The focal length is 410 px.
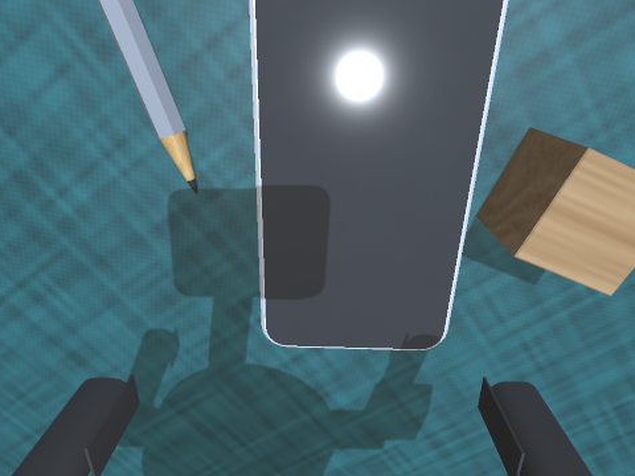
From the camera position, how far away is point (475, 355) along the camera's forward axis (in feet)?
0.598

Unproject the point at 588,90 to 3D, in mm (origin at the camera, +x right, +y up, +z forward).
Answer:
(90, 49, 137)

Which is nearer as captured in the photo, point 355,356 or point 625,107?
point 625,107

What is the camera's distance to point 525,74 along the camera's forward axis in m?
0.135

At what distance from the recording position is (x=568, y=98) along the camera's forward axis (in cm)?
13.8

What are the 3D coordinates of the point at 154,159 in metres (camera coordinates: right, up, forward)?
(-0.059, 0.028, 0.149)

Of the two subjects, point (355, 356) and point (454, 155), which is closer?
point (454, 155)

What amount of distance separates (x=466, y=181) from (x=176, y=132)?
0.099 m

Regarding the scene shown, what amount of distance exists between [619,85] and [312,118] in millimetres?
102

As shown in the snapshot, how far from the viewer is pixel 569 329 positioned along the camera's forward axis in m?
0.176

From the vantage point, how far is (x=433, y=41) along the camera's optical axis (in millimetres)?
124

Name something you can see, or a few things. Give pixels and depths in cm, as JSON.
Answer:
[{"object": "block", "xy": [577, 210], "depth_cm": 11.7}, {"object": "phone", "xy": [367, 163], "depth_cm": 14.0}]

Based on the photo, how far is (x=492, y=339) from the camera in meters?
0.179

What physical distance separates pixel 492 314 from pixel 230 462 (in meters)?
0.150

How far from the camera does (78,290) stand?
172mm

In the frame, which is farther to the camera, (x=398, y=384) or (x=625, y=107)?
(x=398, y=384)

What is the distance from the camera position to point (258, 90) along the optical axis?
0.131 m

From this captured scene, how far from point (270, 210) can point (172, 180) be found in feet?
0.126
